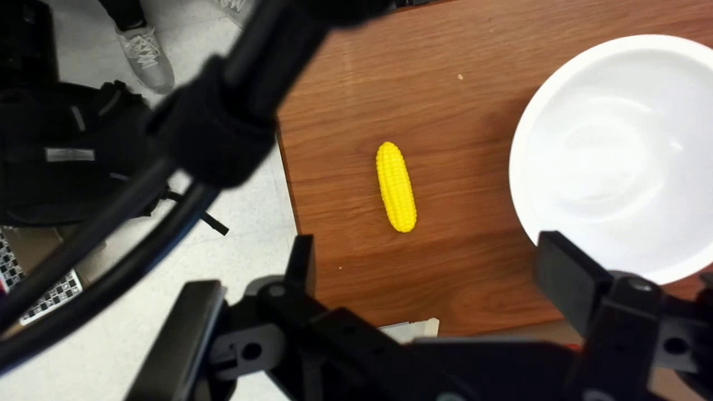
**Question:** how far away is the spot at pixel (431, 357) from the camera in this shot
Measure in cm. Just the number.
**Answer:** 8.8

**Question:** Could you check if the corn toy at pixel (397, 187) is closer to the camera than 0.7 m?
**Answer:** Yes

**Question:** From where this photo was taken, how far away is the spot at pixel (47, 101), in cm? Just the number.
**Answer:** 86.8

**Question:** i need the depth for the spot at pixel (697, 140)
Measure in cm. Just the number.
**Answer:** 37.1

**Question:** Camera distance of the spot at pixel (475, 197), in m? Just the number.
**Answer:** 0.428

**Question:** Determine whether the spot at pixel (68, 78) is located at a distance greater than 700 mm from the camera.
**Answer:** Yes

